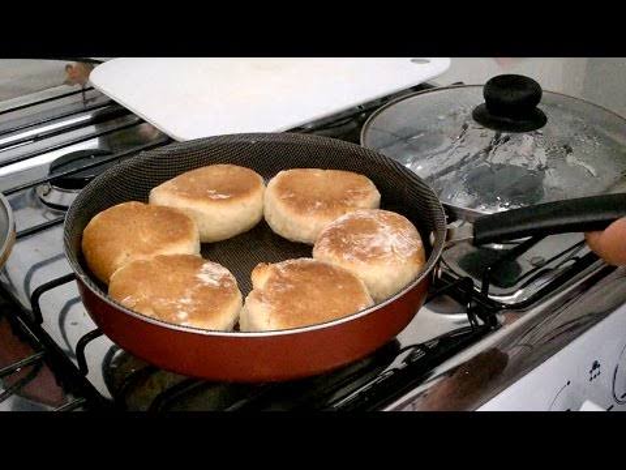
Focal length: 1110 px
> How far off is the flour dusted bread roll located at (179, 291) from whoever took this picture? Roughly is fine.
About 0.76 m.
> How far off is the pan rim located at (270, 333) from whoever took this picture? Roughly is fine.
About 0.70 m.
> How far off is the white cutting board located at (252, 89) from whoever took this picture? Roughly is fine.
About 1.05 m.
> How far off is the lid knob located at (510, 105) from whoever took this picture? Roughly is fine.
About 0.89 m.
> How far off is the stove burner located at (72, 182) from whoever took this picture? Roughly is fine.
About 0.93 m.
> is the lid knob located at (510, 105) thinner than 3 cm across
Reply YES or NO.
NO
